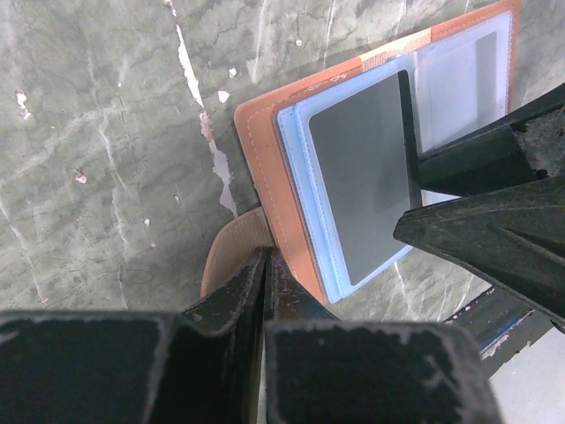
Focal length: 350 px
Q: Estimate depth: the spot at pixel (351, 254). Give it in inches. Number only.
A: 6.4
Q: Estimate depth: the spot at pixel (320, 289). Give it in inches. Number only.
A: 6.4
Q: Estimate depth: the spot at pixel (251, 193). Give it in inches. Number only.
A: 5.5
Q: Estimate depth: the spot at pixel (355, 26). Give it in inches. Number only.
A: 5.4
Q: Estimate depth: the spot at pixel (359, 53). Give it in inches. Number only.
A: 5.6
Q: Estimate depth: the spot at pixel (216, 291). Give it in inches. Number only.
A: 3.8
